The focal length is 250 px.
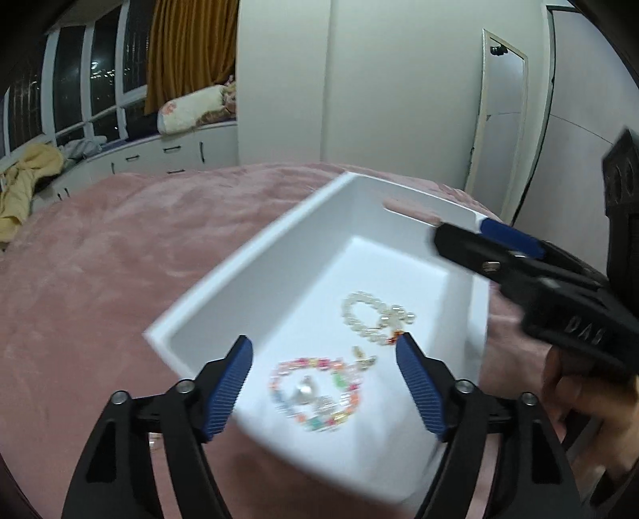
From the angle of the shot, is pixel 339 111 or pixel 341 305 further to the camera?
pixel 339 111

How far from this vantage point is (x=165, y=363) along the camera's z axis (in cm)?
19.5

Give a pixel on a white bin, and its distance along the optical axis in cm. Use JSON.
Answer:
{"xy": [256, 280], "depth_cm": 18.8}

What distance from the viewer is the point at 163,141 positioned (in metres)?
1.140

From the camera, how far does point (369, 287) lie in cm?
28.5

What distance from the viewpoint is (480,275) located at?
0.304 feet

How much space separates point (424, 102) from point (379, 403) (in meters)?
1.275

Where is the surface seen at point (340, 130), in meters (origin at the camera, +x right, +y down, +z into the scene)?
(0.086, -0.680, 1.015)

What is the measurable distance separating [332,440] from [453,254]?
0.161 metres

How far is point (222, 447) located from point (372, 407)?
0.129 meters

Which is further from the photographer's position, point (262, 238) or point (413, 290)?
point (413, 290)

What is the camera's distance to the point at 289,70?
2.434 feet

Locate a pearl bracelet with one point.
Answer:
(370, 319)

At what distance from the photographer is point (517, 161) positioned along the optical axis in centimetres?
101.6

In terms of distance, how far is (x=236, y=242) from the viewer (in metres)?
0.336

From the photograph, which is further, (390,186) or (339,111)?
(339,111)

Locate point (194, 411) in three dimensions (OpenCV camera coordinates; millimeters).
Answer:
(-42, 45, 64)

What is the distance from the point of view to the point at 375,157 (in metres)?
1.122

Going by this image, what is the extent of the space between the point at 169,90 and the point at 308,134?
1368 millimetres

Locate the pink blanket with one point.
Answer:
[99, 259]
